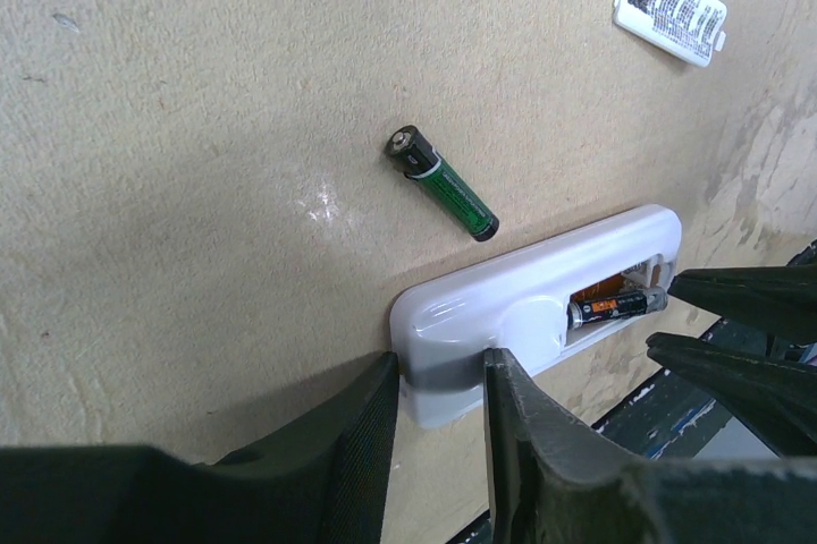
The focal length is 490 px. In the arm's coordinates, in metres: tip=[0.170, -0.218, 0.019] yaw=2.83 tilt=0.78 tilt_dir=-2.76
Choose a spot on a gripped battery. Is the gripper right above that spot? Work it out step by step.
Gripped battery: at (411, 152)
Where the gripper would land: (447, 356)
Gap right in the image ≈ -0.009 m
Gap up in the image ≈ 0.061 m
Image right, in the arm's axes = (cos(yaw), sin(yaw)) = (cos(2.83), sin(2.83)) = (-0.952, 0.307)
Image up, in the arm's axes = (-sin(yaw), cos(yaw)) = (-0.307, -0.952)
Move = gap right * image right + gap up * image up = -0.009 * (-0.952, 0.307) + 0.061 * (-0.307, -0.952) = (-0.010, -0.061) m
Goal = tip + move = (0.170, -0.218) + (-0.010, -0.061) = (0.160, -0.279) m
Length of the move = sqrt((-0.010)^2 + (-0.061)^2) = 0.062 m
Lined up (within 0.02 m)? 0.062 >= 0.02, so no
